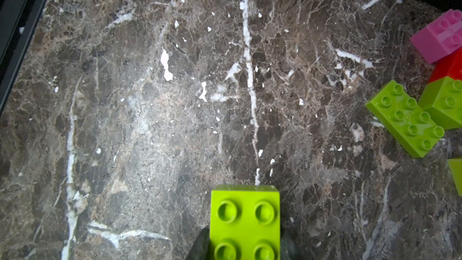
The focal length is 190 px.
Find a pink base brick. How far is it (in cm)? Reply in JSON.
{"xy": [443, 36], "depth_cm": 16.9}
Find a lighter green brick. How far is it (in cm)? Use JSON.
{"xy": [447, 100], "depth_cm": 16.0}
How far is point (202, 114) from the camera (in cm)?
17.6
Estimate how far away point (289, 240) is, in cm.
8.3
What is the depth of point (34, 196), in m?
0.164
